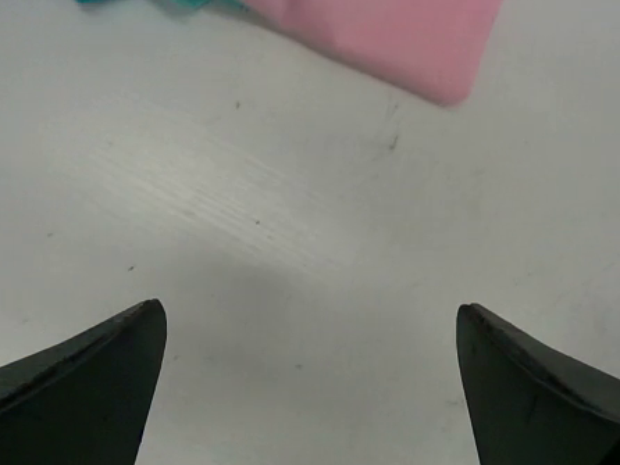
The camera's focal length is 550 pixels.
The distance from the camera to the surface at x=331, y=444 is 33 cm.
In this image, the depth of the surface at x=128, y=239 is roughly 31 cm.
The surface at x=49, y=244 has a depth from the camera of 30 cm.
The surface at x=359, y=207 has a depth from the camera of 33 cm.
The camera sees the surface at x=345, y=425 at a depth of 33 cm.
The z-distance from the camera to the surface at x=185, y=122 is 32 cm.
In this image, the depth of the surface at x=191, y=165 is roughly 32 cm.
